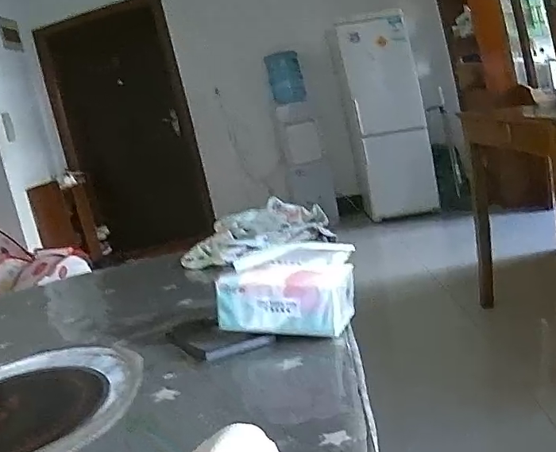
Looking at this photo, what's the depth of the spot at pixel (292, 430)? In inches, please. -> 15.4 in
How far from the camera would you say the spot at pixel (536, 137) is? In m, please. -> 1.553 m
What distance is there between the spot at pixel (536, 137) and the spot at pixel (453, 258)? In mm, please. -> 1512 mm
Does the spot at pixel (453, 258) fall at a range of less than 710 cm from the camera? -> Yep
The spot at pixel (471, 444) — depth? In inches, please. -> 55.6 in
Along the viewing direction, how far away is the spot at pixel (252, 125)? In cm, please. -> 437.7 cm
